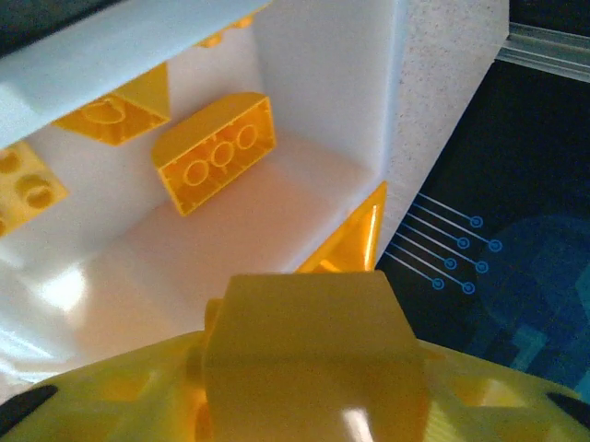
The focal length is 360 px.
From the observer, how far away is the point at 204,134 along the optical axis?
6.13 inches

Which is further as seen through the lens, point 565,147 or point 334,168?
point 565,147

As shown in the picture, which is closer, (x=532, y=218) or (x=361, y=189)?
(x=361, y=189)

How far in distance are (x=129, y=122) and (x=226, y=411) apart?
10.6 cm

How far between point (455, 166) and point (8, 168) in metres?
0.567

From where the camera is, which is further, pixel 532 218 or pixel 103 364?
pixel 532 218

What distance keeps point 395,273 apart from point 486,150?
0.234 meters

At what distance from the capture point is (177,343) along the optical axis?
8.1 centimetres

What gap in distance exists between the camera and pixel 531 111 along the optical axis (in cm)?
51.1

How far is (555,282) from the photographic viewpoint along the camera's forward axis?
47.8 centimetres

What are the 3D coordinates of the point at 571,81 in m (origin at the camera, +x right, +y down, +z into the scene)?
(0.381, -0.192, 0.489)

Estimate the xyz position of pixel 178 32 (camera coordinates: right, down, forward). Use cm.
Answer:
(-2.3, -3.7, 6.9)

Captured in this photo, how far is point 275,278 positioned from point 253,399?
32 millimetres

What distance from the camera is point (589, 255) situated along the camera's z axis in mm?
463

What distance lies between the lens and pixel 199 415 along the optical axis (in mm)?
80

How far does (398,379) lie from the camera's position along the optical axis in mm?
70

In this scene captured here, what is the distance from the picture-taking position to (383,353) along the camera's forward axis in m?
0.071

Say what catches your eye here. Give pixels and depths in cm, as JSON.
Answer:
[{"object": "yellow lego", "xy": [313, 341], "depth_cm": 7.4}, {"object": "yellow-orange container", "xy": [358, 241], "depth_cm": 23.5}]
